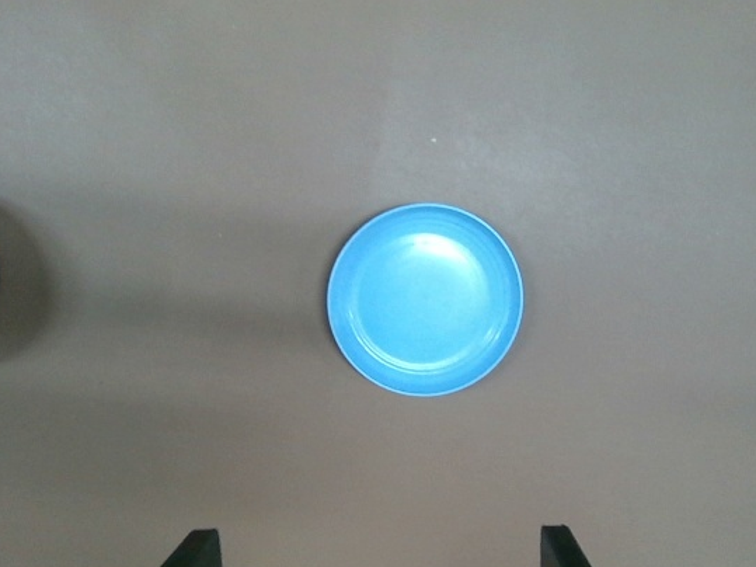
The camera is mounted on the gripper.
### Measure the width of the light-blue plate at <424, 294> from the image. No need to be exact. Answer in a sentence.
My estimate is 20 cm.

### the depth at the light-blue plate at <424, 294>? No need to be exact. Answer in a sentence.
The light-blue plate at <424, 294> sits about 56 cm away.

